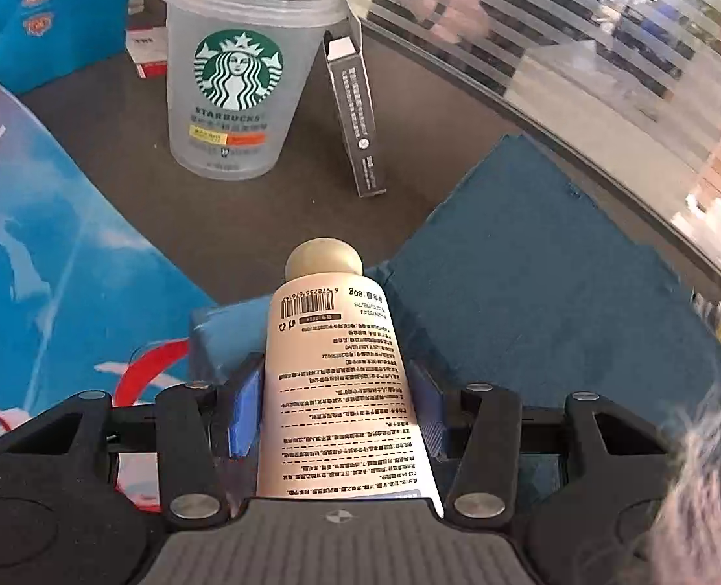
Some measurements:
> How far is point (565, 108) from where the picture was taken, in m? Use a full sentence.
Relative to the camera, point (565, 108) sits at a depth of 0.360 metres.
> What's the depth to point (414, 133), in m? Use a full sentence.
Point (414, 133) has a depth from the camera of 0.447 metres.
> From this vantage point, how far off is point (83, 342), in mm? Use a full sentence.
The distance between the lens and point (83, 342) is 273 millimetres.
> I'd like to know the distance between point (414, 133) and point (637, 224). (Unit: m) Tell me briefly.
Straight-line distance, point (414, 133) to point (637, 224): 0.224 metres.
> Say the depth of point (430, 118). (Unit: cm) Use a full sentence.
In camera coordinates, point (430, 118) has a depth of 43.1 centimetres.
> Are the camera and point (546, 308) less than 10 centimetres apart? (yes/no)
No.
